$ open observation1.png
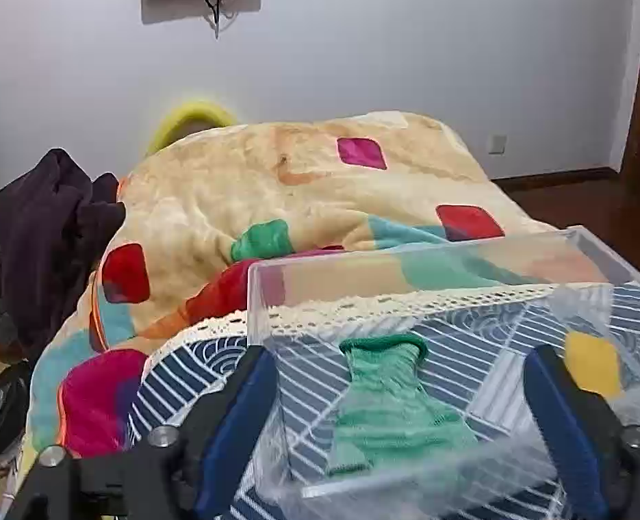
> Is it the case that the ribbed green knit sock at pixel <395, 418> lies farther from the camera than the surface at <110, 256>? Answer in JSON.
{"value": false}
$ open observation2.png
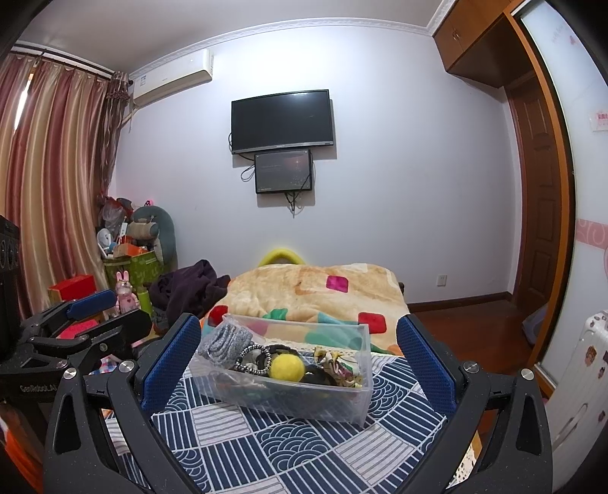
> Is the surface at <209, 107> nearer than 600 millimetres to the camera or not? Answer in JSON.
{"value": false}
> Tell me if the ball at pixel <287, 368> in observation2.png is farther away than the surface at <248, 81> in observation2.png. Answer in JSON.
{"value": false}
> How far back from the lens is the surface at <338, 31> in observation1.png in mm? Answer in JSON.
{"value_mm": 1335}
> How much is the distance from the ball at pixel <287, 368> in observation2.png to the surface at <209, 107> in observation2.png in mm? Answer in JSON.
{"value_mm": 1944}
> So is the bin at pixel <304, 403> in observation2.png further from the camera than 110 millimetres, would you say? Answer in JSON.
{"value": true}
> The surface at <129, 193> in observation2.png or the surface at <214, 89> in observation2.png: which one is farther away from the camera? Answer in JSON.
{"value": "surface at <129, 193> in observation2.png"}
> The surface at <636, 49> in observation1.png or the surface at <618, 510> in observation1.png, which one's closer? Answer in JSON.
{"value": "surface at <618, 510> in observation1.png"}
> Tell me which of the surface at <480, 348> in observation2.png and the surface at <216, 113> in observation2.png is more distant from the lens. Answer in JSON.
{"value": "surface at <216, 113> in observation2.png"}
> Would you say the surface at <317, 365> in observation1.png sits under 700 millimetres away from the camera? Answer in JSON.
{"value": true}
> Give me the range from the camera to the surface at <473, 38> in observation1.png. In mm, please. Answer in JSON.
{"value_mm": 1434}
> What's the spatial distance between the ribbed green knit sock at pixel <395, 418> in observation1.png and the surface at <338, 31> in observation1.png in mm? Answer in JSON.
{"value_mm": 1433}
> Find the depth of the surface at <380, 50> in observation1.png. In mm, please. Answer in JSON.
{"value_mm": 1404}
